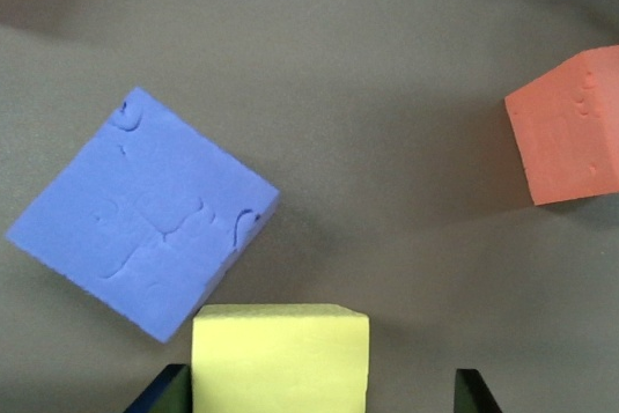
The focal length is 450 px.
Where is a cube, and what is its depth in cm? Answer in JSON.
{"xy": [617, 120], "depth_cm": 18.7}
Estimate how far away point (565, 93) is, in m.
0.202
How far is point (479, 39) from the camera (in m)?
0.245
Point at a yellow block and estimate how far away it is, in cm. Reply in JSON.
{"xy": [280, 371], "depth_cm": 14.7}
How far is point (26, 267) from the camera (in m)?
0.185
